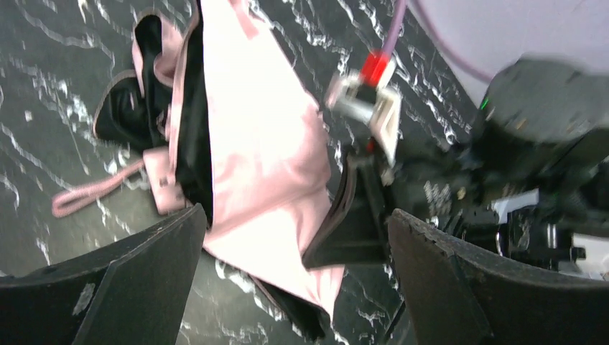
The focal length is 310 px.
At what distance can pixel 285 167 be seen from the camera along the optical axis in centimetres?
25.6

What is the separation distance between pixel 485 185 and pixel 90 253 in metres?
0.240

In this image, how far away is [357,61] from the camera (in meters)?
0.457

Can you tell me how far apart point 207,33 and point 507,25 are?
0.526 meters

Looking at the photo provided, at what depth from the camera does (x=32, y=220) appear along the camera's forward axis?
0.790 ft

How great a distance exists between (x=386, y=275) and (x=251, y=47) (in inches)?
12.46

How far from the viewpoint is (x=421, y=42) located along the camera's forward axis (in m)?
0.547

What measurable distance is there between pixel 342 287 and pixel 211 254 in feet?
0.525

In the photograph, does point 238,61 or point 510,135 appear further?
point 238,61

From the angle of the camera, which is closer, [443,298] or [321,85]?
[443,298]

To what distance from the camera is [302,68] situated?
40.3 cm

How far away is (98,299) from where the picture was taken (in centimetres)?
7.1

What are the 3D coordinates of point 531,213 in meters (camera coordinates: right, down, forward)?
(0.292, 0.048, 0.385)

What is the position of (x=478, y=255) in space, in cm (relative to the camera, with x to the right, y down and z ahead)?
(5.1, 2.3, 8.7)

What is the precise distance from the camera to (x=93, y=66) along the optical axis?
285 mm

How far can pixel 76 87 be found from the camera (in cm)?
27.5

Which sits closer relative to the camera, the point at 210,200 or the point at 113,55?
the point at 210,200

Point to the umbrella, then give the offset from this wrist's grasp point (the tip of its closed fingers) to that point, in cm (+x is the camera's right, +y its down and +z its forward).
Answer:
(266, 158), offset (-2.3, -3.1, 9.4)
